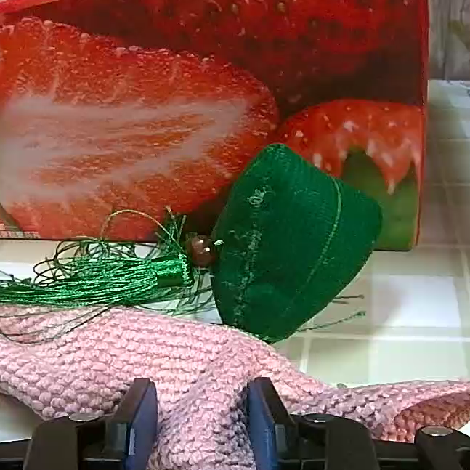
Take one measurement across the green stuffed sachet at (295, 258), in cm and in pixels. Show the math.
Real size ≈ 5.0 cm
Opposite edges: (221, 213), (343, 288)
Size in pixels = √((343 - 221)² + (288 - 213)²) = 143 px
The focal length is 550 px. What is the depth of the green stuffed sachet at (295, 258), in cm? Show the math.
Distance from the camera = focal length × real size / size in pixels = 550 × 5.0 / 143 = 19.2 cm
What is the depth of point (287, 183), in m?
0.174
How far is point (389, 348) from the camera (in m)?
0.189
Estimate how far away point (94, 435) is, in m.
0.094
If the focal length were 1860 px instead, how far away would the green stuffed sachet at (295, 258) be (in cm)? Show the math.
Distance from the camera = focal length × real size / size in pixels = 1860 × 5.0 / 143 = 65.0 cm
